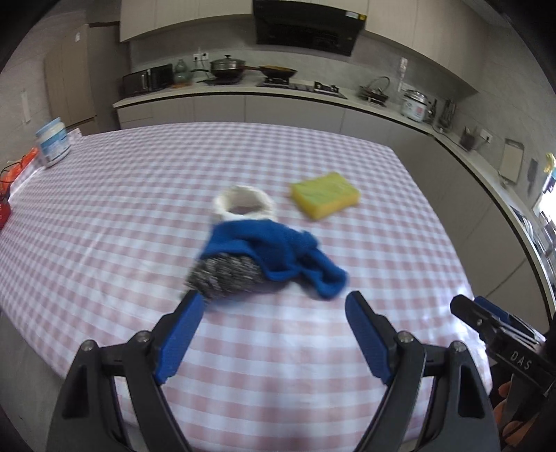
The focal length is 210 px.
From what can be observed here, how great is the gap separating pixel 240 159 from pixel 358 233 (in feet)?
0.861

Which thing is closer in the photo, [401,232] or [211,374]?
[211,374]

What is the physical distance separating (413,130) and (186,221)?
1.937 m

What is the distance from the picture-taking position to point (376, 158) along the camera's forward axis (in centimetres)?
47.5

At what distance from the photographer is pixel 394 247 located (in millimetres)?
272

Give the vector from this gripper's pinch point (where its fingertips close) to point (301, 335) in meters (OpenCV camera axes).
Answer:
(0.029, 0.059, 0.057)

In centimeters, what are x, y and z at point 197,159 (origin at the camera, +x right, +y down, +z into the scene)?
(-15.0, -15.9, 39.1)

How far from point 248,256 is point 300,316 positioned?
8.0cm

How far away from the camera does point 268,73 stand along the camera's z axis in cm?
140.3

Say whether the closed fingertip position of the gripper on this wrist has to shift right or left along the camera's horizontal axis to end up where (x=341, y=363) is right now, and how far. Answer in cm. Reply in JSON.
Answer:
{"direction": "right", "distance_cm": 6.6}

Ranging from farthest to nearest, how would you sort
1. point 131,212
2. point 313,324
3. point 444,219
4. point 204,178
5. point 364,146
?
1. point 444,219
2. point 364,146
3. point 204,178
4. point 131,212
5. point 313,324

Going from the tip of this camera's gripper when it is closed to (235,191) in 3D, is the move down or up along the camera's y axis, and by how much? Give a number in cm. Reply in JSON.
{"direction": "up", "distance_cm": 9.9}

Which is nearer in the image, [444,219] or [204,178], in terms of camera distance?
[204,178]

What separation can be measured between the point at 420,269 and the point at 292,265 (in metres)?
0.195

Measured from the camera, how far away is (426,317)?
0.198 meters

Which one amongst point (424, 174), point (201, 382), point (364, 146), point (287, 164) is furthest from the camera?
point (424, 174)

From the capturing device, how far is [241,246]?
19.5 centimetres

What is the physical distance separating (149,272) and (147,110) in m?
2.027

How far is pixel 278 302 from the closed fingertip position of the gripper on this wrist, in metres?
0.085

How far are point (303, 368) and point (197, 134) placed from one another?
541 millimetres

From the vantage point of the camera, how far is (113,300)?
0.186 meters

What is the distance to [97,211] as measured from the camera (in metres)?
0.278

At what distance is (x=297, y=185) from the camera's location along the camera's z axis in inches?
12.21

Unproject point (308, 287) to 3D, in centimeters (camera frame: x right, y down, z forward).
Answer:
(4.0, 5.4, 22.4)

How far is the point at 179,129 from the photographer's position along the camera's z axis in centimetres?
50.9

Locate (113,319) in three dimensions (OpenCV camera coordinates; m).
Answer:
(-0.172, 0.089, 0.172)

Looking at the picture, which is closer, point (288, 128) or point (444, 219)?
point (288, 128)
